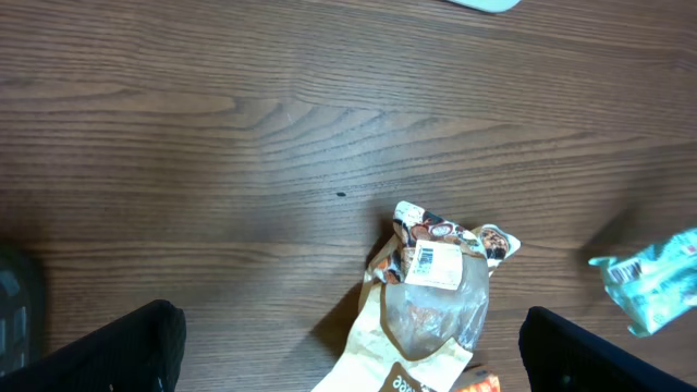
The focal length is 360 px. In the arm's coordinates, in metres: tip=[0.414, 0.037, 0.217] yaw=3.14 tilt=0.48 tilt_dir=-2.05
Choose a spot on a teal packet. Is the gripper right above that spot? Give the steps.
Teal packet: pixel (649, 279)
Where the gripper would land: (290, 226)
Offset right in the picture ≈ 0.322 m
Offset up in the picture ≈ -0.046 m
Picture right, in the arm's axes = (cos(yaw), sin(yaw)) = (cos(3.14), sin(3.14)) = (-1.000, 0.002)
Picture up, in the arm's axes = (-sin(yaw), cos(yaw)) = (-0.002, -1.000)
Move = offset right · picture right + offset up · picture up = 0.322 · (-1.000, 0.002) + (-0.046) · (-0.002, -1.000) = (-0.322, 0.047) m
Target = tip + move = (0.414, 0.037) + (-0.322, 0.047) = (0.092, 0.084) m
Distance to move = √((-0.322)² + 0.047²) = 0.325 m
Lined up (within 0.02 m)? 0.325 ≥ 0.02, so no
